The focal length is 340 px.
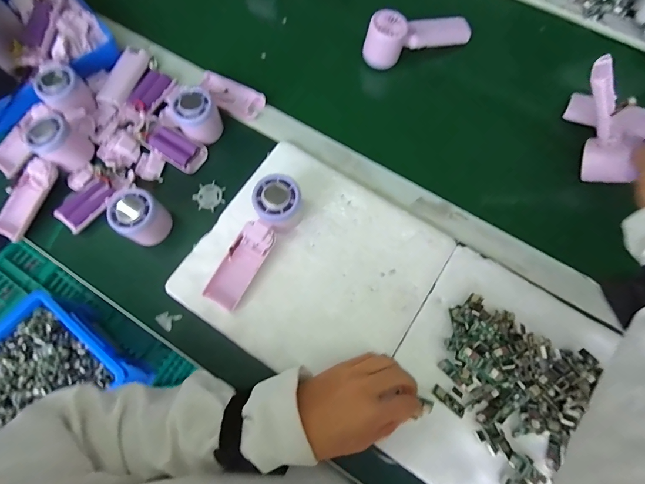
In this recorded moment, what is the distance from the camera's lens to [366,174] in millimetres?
462

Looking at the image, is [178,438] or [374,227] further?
[374,227]

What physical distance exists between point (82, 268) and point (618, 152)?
678 millimetres

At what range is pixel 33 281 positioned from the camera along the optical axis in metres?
0.771

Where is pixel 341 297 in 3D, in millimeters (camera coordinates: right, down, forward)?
(22, 65, 404)

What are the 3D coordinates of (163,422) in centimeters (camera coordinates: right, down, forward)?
(-14.7, 16.7, 31.9)

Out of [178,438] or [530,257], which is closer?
[178,438]

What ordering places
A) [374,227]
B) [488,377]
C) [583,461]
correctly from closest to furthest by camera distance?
[583,461] < [488,377] < [374,227]

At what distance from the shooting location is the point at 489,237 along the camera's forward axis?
448 mm

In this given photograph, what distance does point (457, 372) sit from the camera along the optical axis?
374 mm

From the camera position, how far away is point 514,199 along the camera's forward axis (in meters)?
0.560

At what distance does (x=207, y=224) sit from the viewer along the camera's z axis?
44.9 centimetres

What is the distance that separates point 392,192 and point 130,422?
383mm

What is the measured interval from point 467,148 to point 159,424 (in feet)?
1.850

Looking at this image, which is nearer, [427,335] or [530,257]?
[427,335]

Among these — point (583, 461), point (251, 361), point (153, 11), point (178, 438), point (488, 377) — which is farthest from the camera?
point (153, 11)

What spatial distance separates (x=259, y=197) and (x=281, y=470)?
0.295 metres

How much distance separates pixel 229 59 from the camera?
88.4 cm

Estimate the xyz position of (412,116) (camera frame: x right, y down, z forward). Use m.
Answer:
(0.145, -0.205, 0.559)

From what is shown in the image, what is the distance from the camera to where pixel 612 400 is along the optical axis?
0.278 meters

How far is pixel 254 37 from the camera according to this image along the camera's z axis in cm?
87.6

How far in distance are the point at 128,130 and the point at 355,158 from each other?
322mm

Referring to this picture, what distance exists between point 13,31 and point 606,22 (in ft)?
2.892
